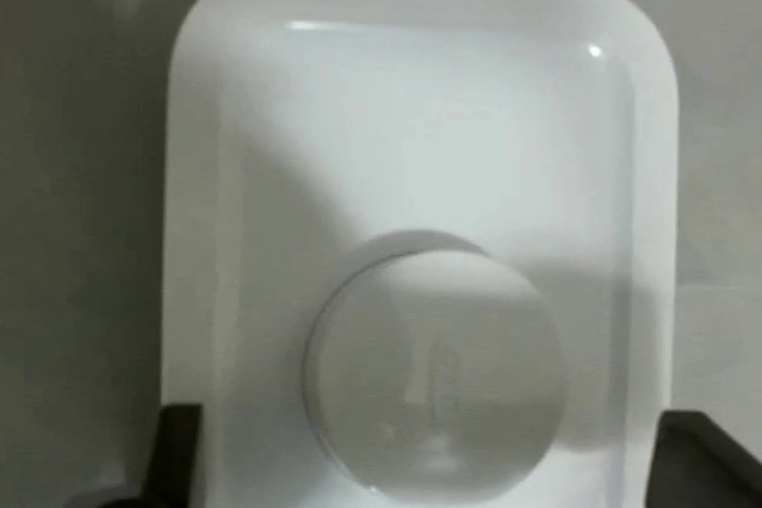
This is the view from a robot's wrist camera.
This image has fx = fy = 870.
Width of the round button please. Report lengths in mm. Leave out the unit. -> 50
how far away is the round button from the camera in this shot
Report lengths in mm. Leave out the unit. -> 167
